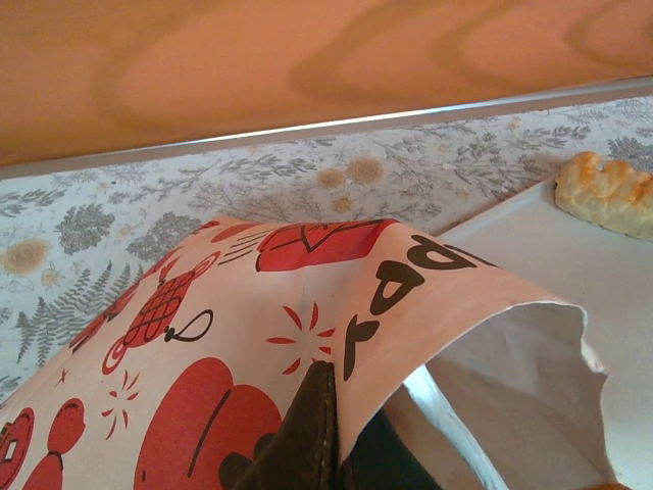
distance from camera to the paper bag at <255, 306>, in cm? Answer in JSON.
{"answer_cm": 15}
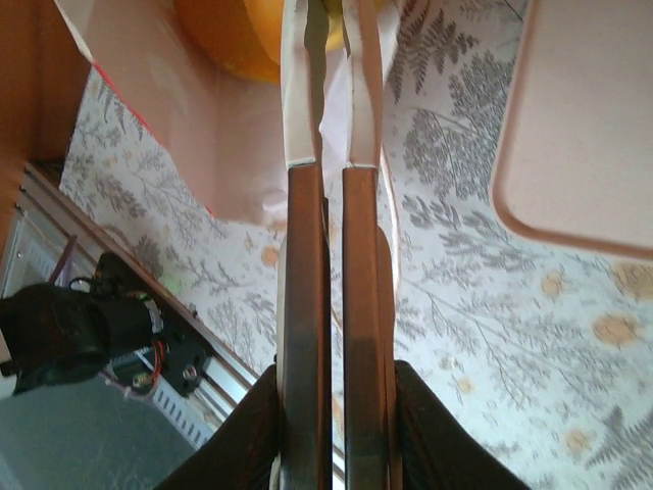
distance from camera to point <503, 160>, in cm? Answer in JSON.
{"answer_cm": 27}
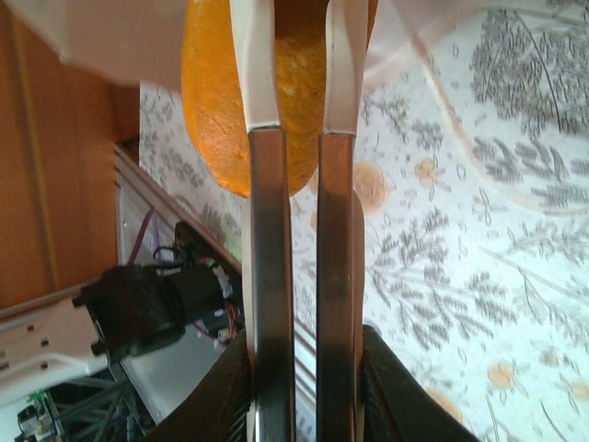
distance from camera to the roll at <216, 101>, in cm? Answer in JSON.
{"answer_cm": 12}
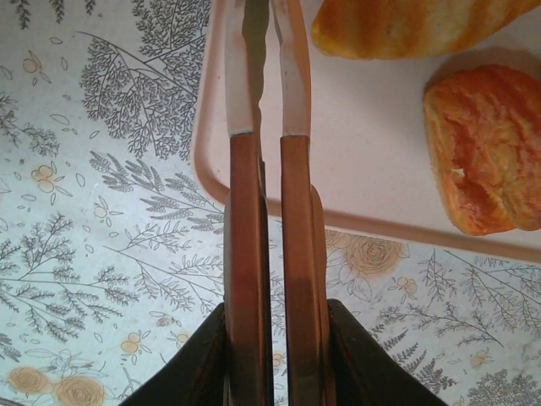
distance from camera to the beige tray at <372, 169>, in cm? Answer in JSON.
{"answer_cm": 22}
